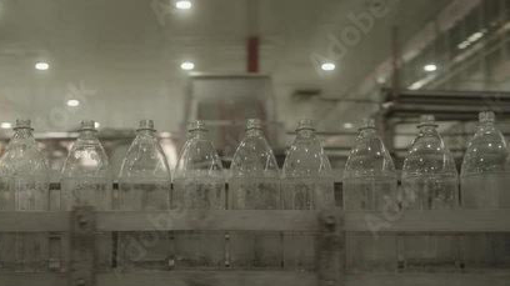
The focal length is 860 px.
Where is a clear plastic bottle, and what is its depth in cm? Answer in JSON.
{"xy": [429, 195], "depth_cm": 160.9}
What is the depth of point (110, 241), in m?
1.553
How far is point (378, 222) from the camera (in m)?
1.484
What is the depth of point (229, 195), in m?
1.607
